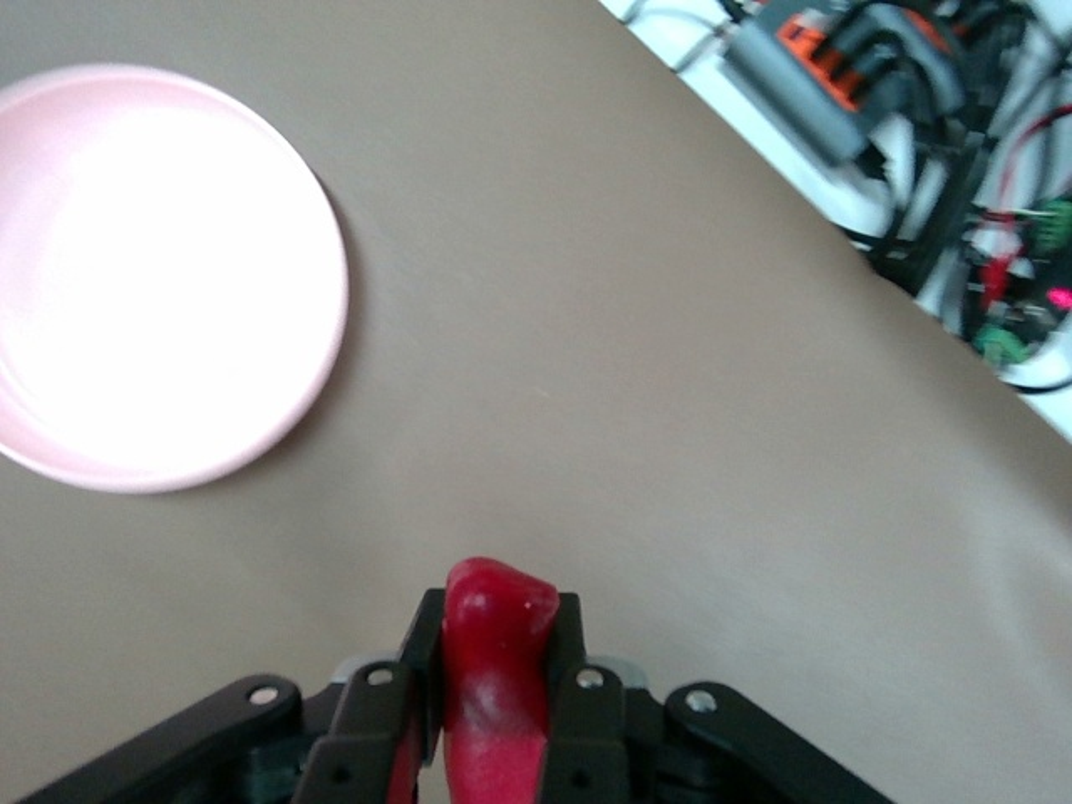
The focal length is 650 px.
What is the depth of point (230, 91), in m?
0.334
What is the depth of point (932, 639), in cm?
38.1
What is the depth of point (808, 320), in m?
0.370
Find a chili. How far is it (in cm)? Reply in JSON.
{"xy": [493, 664], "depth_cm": 12.8}
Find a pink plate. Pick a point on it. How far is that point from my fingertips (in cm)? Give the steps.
Where the fingertips would meet: pixel (500, 654), depth: about 16.4 cm
Pink plate: pixel (151, 275), depth: about 32.3 cm
Forward = object depth - fingertip depth = 32.3 - 16.4 = 15.9 cm
Right of the fingertips: about -18.5 cm
Down from the fingertips: about -12.9 cm
Straight-line distance = sqrt(forward^2 + right^2 + down^2) = sqrt(15.9^2 + (-18.5)^2 + (-12.9)^2) = 27.6 cm
